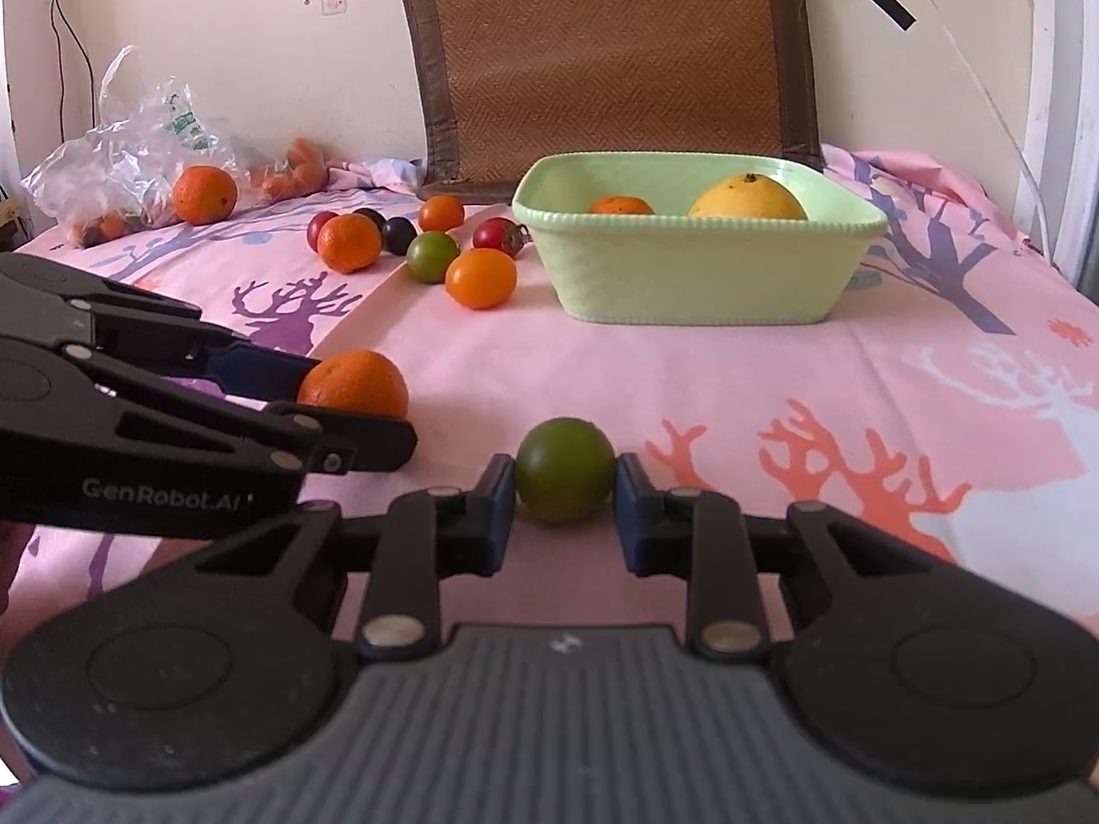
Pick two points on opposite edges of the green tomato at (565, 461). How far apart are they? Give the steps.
Physical size ~ 2.7 cm
Opposite edges: (565, 417), (565, 525)
Size in the image = 525 - 417 = 108 px
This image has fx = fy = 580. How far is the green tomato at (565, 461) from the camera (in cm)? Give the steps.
Distance from the camera = focal length * physical size / size in the image = 580 * 2.7 / 108 = 14.5 cm
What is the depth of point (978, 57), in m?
0.406
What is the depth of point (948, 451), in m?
0.165
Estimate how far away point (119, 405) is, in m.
0.090
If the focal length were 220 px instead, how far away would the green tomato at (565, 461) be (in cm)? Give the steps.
Distance from the camera = focal length * physical size / size in the image = 220 * 2.7 / 108 = 5.5 cm
